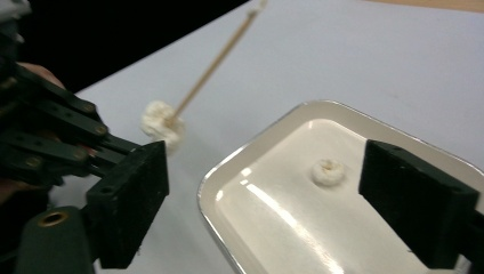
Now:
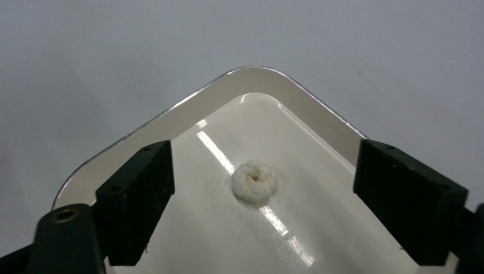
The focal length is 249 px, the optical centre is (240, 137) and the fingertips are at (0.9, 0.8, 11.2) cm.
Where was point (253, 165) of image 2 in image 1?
[326, 160]
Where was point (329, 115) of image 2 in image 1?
[377, 124]
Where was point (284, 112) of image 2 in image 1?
[342, 129]
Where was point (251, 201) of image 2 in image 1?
[327, 184]
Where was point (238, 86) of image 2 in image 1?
[305, 115]
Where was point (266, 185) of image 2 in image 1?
[338, 171]
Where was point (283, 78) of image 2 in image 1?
[337, 105]
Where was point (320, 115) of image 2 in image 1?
[369, 125]
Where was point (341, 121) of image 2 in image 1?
[386, 126]
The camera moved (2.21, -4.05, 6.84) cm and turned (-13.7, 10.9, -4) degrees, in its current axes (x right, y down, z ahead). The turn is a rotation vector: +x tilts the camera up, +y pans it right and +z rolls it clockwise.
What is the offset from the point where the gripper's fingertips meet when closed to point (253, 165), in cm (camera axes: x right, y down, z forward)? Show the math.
Match in image 1: (326, 160)
Lens distortion: small
Without the rotation = (326, 160) rotated by (13.7, -10.9, 4) degrees = (276, 104)
Shift in y = 104 − 165 = -61 px
Pixels from centre = 104 − 137 = -33 px
Depth = (focal length × move down − pixels from centre × move ahead) ÷ shift = (249 × (-4.05) − (-33) × 6.84) ÷ (-61) = (-1008.45 − (-225.72)) ÷ (-61) = -782.73 ÷ (-61) = 12.8 cm
Right of the camera = (x − centre x) × depth ÷ focal length = (253 − 240) × 12.8 ÷ 249 = 0.7 cm
Down from the camera = (y − centre y) × depth ÷ focal length = (165 − 137) × 12.8 ÷ 249 = 1.4 cm
From the fingertips = (right, down, depth) − fingertips = (0.7, 1.4, 12.8) − (0.9, 0.8, 11.2) = (-0.2, 0.6, 1.6) cm
Between the fingers? maybe
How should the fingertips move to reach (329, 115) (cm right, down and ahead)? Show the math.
Match in image 1: (377, 124)
Lens distortion: small
Without the rotation = (377, 124) rotated by (13.7, -10.9, 4) degrees = (327, 74)
Shift in y = 74 − 115 = -41 px
Pixels from centre = 74 − 137 = -63 px
Depth = (focal length × move down − pixels from centre × move ahead) ÷ shift = (249 × (-4.05) − (-63) × 6.84) ÷ (-41) = (-1008.45 − (-430.92)) ÷ (-41) = -577.53 ÷ (-41) = 14.1 cm
Right of the camera = (x − centre x) × depth ÷ focal length = (329 − 240) × 14.1 ÷ 249 = 5.0 cm
Down from the camera = (y − centre y) × depth ÷ focal length = (115 − 137) × 14.1 ÷ 249 = -1.2 cm
From the fingertips = (right, down, depth) − fingertips = (5.0, -1.2, 14.1) − (0.9, 0.8, 11.2) = (4.1, -2.0, 2.9) cm
Between the fingers? no
